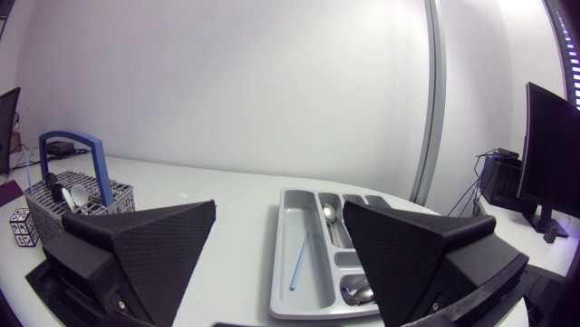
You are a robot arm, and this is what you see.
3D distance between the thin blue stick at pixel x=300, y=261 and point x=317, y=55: 28 inches
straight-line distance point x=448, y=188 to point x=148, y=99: 62 inches
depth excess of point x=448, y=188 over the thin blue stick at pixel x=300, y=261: 21 inches
